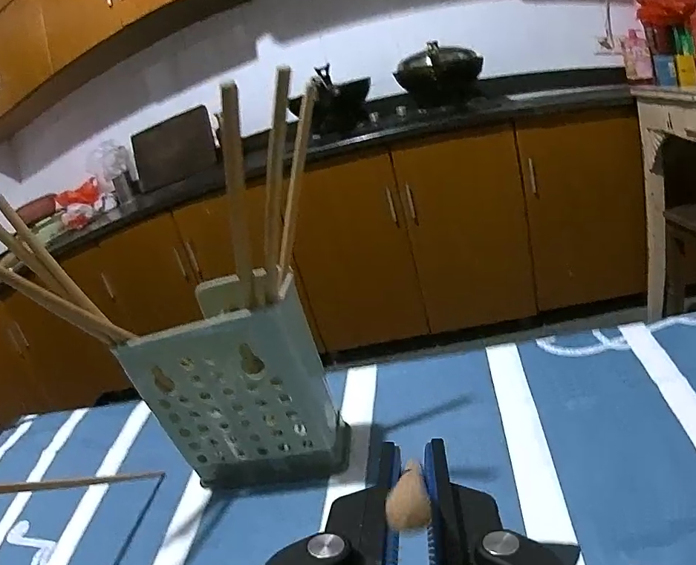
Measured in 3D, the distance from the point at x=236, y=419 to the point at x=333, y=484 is 84 millimeters.
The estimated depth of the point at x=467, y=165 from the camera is 1322 millimeters.
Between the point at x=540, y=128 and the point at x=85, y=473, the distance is 1362 millimeters.
